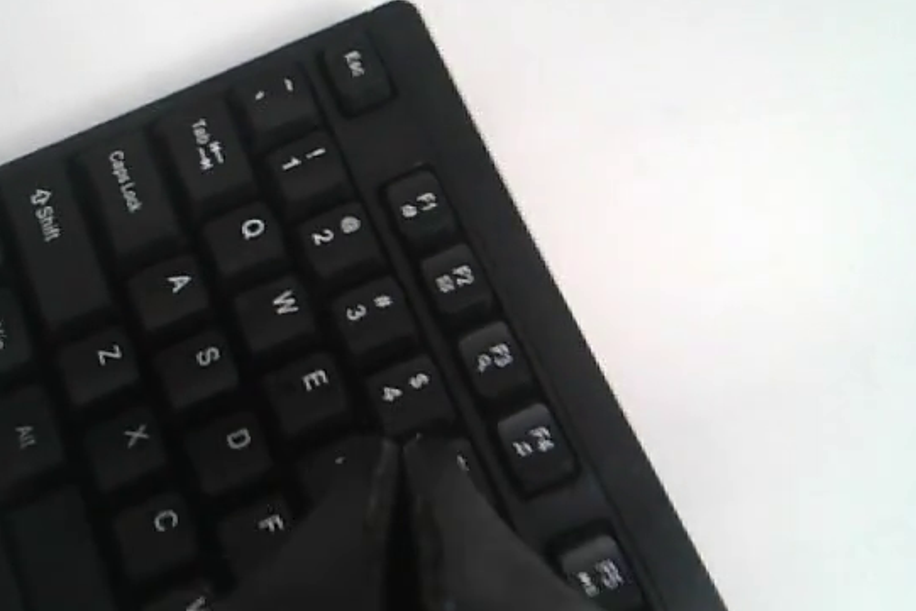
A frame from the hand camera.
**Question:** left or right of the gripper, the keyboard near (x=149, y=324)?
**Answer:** left

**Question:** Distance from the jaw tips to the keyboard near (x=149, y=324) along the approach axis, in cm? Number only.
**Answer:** 6.5

